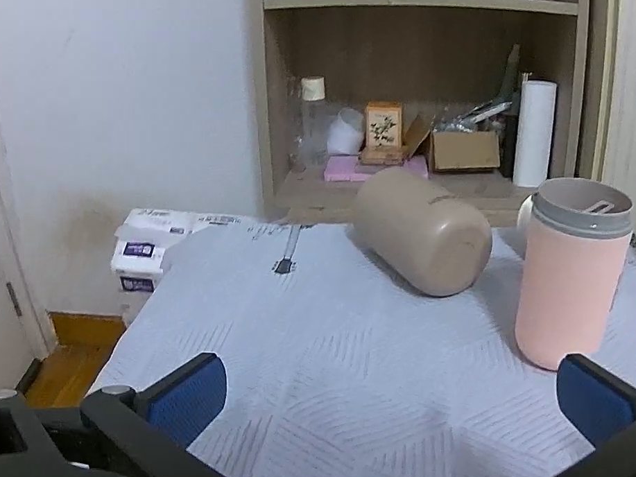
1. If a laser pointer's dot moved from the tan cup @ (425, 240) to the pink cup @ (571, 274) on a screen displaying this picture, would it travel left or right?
right
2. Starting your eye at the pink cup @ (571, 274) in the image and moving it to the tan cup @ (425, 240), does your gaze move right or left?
left
